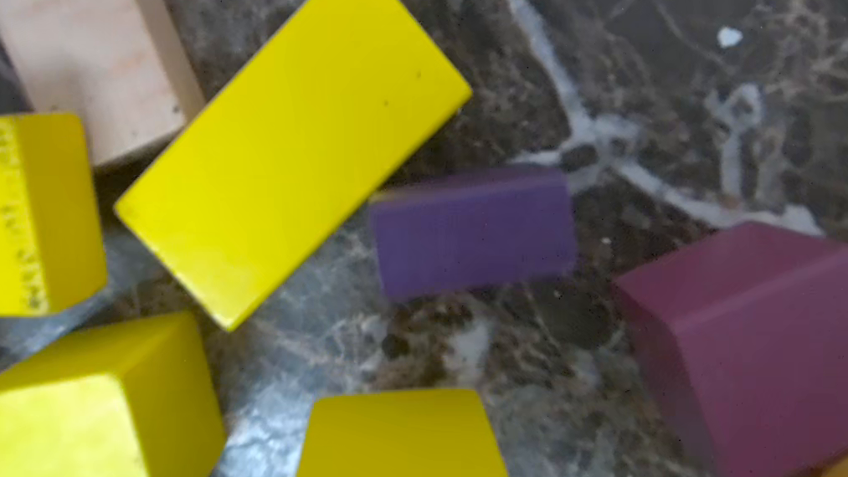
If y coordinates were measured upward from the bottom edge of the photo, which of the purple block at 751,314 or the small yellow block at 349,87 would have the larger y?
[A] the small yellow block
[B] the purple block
[A]
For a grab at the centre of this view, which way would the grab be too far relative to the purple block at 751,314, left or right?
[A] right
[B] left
[B]
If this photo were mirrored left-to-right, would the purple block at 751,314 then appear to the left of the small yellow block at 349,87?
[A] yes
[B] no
[A]
